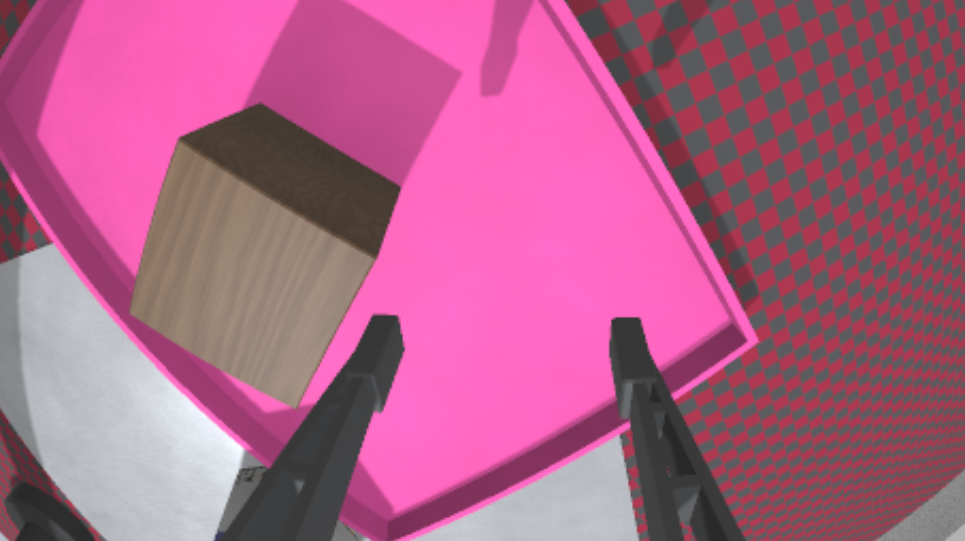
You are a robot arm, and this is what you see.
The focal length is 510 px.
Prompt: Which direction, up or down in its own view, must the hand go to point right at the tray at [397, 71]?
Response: up

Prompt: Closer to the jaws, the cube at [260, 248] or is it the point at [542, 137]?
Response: the cube at [260, 248]

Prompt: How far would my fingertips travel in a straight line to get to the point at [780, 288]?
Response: 0.175 metres

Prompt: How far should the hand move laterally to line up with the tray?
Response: left 0.043 metres

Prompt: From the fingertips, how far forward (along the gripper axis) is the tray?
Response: 0.079 metres

